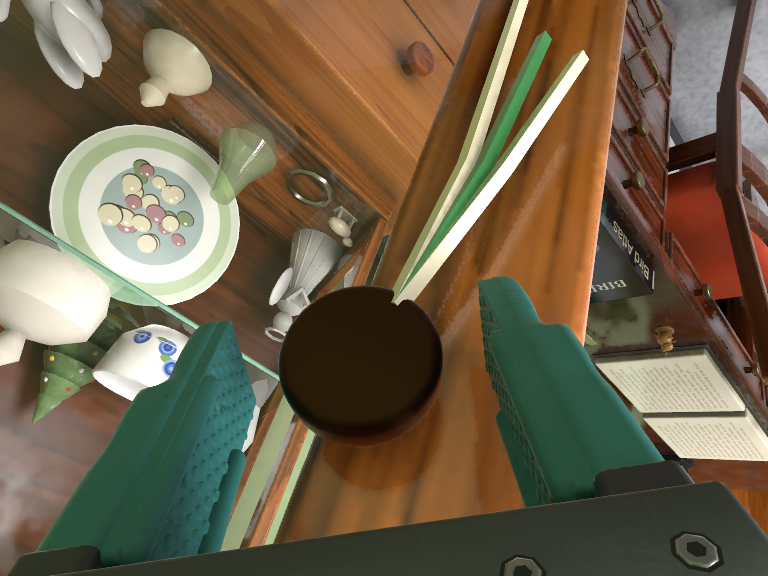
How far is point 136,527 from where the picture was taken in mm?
85

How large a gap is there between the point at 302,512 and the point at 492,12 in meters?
0.24

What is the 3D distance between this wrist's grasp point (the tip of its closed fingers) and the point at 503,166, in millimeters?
68

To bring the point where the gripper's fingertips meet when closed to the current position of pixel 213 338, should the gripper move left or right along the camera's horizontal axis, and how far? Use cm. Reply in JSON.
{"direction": "left", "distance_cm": 3.8}

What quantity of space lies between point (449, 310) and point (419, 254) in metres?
0.03

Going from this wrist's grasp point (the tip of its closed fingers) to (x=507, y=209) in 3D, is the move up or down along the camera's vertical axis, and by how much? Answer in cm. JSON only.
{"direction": "up", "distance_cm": 4.4}

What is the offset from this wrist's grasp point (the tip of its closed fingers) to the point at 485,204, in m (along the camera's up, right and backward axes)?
(0.040, 0.036, -0.006)

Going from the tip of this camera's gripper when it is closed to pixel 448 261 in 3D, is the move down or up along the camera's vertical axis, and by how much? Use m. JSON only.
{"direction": "up", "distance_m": 0.025}

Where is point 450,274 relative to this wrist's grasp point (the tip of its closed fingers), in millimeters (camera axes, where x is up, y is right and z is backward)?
(20, 28, -28)

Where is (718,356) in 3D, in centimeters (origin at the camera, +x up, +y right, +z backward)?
(-12.1, 59.3, -96.0)

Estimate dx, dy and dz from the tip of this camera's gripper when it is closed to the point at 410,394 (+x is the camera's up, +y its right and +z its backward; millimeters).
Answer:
(-9, 12, 26)

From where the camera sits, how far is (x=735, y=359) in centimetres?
98.8

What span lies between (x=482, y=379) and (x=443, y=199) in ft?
0.18

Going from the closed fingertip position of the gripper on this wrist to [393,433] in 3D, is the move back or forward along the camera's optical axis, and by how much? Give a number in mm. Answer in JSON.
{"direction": "back", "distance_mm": 24}

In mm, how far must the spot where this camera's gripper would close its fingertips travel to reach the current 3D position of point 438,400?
28

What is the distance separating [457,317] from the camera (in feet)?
0.56

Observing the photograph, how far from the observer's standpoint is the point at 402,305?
140mm

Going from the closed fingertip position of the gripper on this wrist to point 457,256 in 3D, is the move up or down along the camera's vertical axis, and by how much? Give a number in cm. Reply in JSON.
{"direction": "up", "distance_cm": 2.6}

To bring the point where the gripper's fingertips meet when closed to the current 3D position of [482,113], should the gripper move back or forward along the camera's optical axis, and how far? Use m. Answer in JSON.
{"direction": "forward", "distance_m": 0.026}

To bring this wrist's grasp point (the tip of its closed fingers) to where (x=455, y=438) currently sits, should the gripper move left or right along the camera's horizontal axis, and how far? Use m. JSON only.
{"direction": "right", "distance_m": 0.026}
